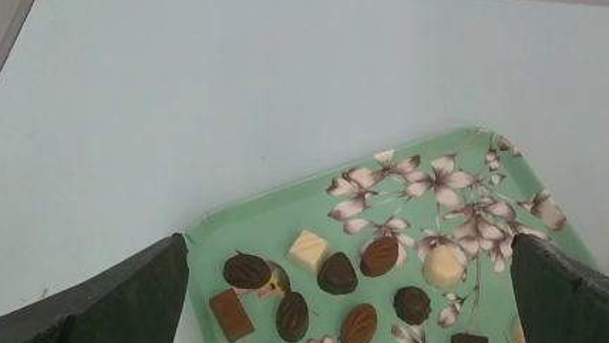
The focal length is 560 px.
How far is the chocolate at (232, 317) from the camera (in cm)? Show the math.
Physical span ~ 3.5 cm
Opposite edges: (220, 293), (242, 336)
Span in pixels = sqrt((242 - 220)**2 + (336 - 293)**2) = 48 px
Distance from the camera = focal length * physical span / span in pixels = 560 * 3.5 / 48 = 40.8 cm
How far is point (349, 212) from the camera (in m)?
0.466
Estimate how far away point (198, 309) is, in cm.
40.6
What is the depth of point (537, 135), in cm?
53.2
